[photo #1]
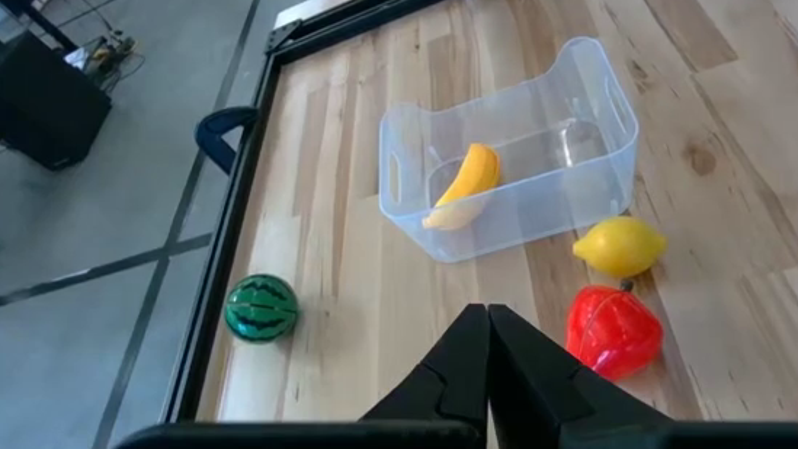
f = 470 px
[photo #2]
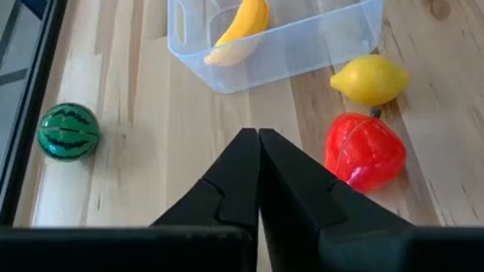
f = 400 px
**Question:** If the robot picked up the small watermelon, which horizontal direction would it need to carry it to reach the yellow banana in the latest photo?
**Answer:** right

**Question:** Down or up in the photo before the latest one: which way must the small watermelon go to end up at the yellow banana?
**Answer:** up

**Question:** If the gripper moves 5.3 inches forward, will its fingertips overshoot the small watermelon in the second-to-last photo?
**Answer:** nope

